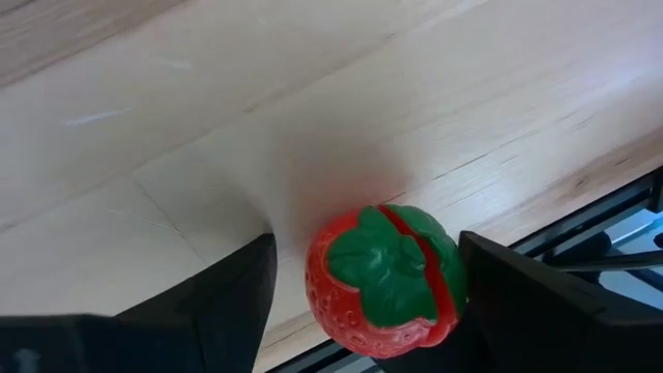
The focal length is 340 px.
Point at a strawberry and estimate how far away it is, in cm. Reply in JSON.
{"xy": [385, 279], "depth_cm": 8.6}
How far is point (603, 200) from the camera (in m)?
0.144
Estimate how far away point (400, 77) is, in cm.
9.0
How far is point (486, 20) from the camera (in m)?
0.089
